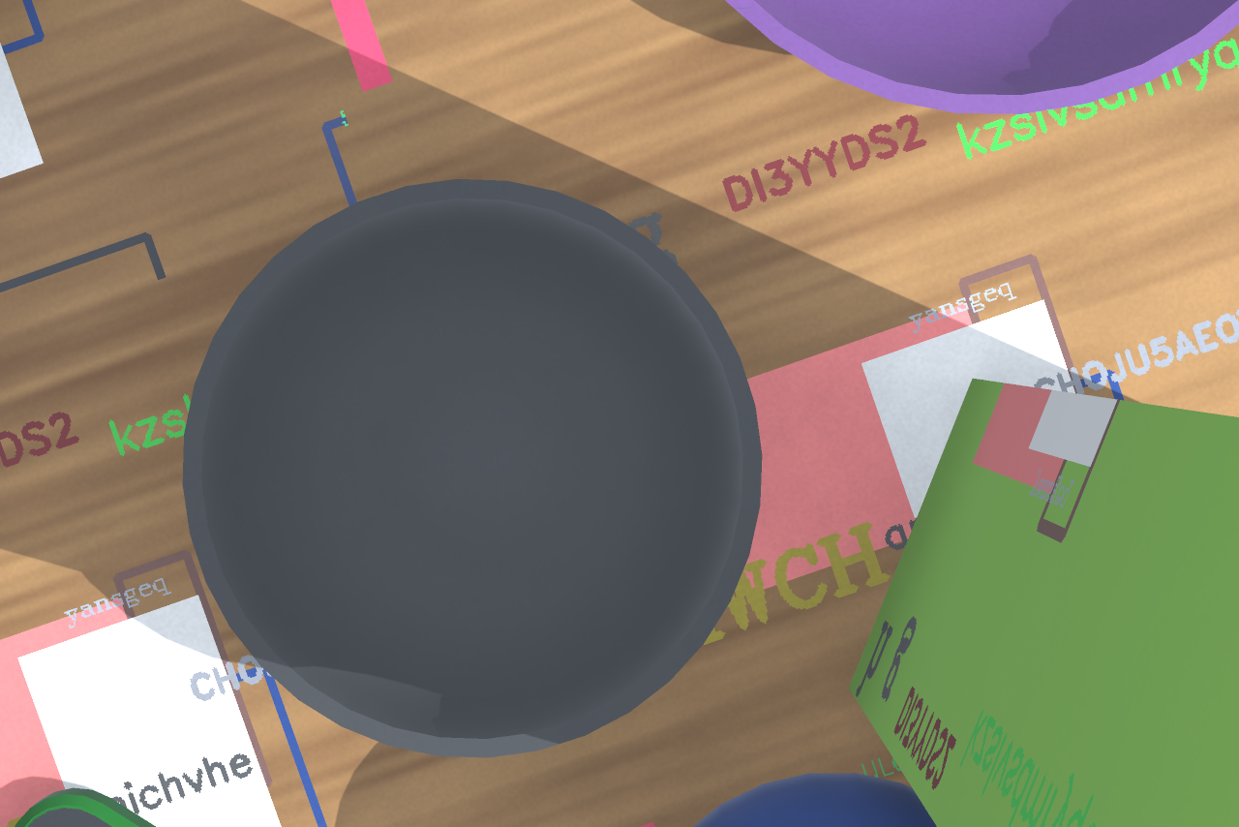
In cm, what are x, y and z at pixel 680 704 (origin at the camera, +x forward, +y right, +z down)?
(37.7, 1.1, 5.0)

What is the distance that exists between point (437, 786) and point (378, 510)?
0.161 ft

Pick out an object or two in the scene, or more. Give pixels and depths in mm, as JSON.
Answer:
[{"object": "bowl", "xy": [471, 468], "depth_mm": 371}]

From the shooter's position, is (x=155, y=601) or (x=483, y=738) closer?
(x=483, y=738)

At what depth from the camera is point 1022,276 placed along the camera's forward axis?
374 millimetres

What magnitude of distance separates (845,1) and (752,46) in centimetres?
2.0

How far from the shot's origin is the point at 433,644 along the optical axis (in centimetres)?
36.7

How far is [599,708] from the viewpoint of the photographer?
0.346 m

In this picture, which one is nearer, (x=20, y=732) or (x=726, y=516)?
(x=726, y=516)

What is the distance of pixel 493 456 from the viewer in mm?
371

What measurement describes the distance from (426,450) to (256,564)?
3.5 cm

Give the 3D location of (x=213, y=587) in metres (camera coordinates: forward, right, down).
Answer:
(0.345, -0.064, 0.027)

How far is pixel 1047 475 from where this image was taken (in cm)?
28.7

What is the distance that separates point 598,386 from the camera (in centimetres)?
37.1

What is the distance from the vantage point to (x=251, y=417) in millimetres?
358

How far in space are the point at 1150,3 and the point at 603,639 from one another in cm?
13.7

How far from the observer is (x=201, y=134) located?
37.3 cm
